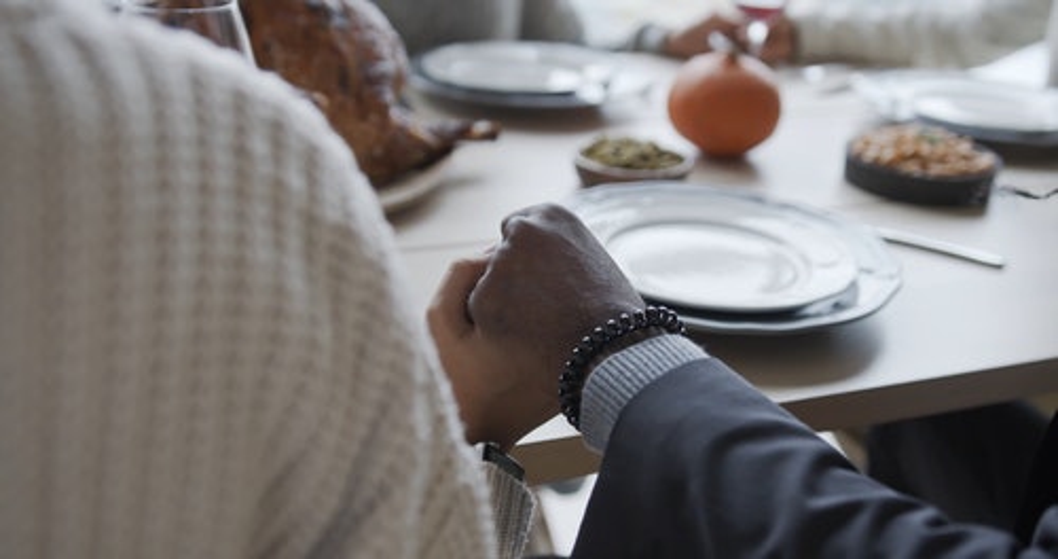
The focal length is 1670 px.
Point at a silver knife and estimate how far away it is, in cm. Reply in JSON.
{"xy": [942, 246], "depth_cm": 129.1}
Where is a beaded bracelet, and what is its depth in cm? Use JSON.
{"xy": [597, 346], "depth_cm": 102.7}
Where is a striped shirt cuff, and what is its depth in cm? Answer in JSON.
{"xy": [629, 382], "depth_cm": 100.1}
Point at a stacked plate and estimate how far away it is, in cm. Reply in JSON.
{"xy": [741, 259], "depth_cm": 123.5}
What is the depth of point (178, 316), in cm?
67.9
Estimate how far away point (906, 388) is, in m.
1.11
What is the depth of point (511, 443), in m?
1.05
